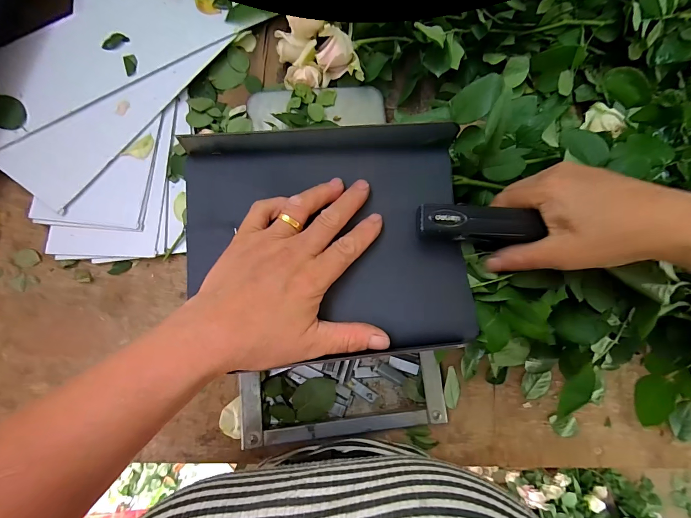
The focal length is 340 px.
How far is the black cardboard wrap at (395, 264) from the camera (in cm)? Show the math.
Edges: (186, 264), (466, 264)
True size ≈ 21.5 cm
Apparent size = 466 - 186 = 280 px
Distance from the camera = focal length * true size / apparent size = 340 * 21.5 / 280 = 26.1 cm
